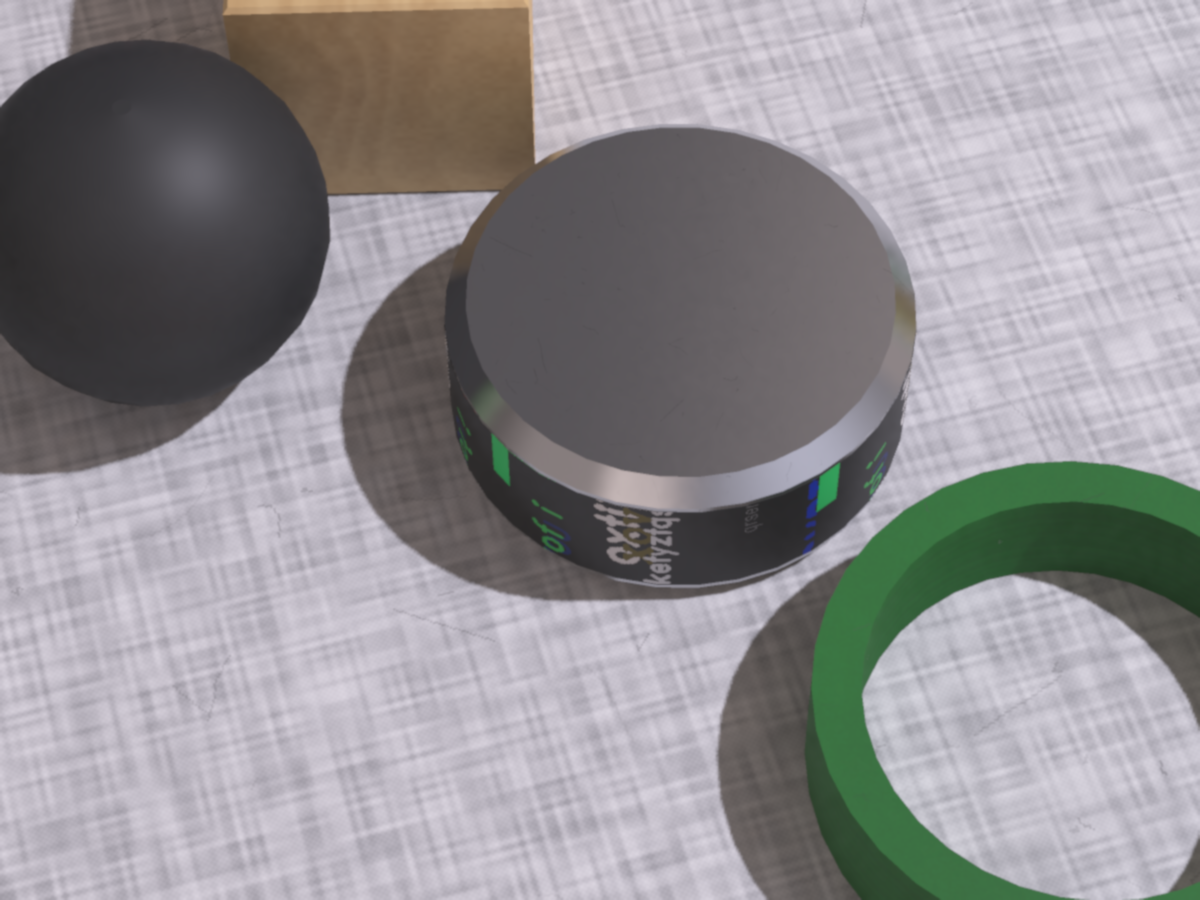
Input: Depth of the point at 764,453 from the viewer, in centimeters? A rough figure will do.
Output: 53
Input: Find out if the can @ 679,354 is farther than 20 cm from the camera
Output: yes
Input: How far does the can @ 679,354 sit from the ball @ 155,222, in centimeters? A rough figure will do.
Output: 9
